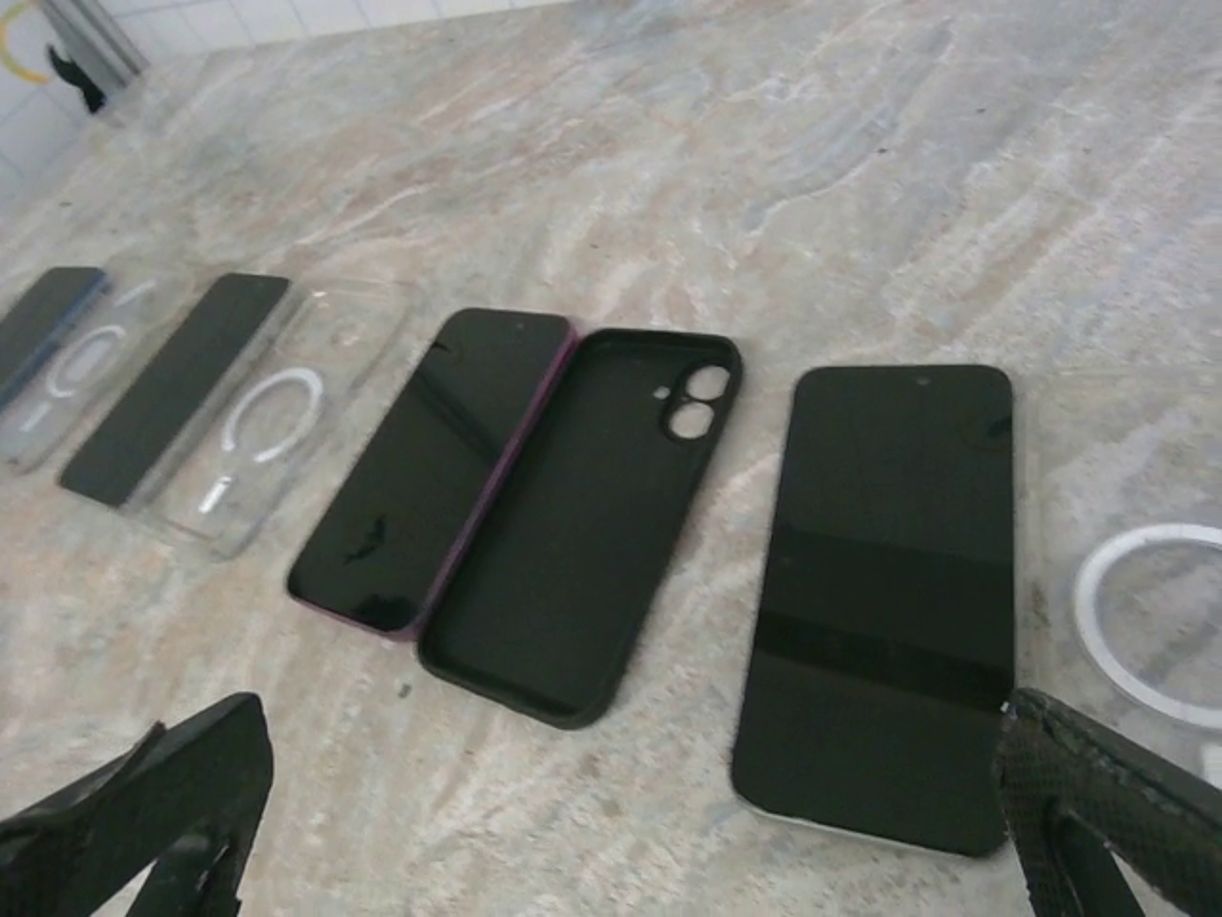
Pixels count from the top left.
Splitting the image down the middle, would the right piece hold less or more of the black phone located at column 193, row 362 than the left piece? Answer in JSON.
Answer: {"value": "less"}
Hit the black phone from its right side, as seen in the image: would it move toward the picture's middle? Answer in JSON.
Answer: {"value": "no"}
